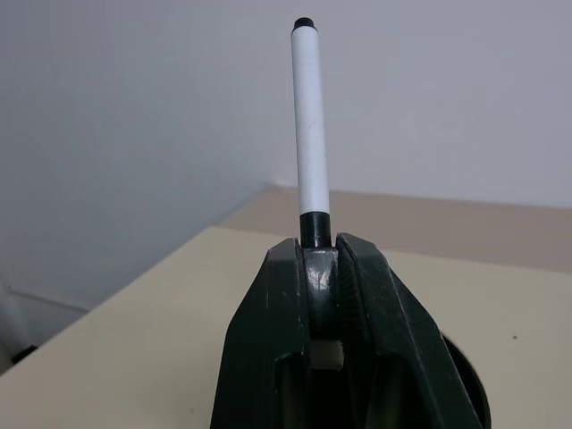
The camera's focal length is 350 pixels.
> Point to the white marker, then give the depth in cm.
(309, 121), 10.1 cm
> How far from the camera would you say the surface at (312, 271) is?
8.5 cm
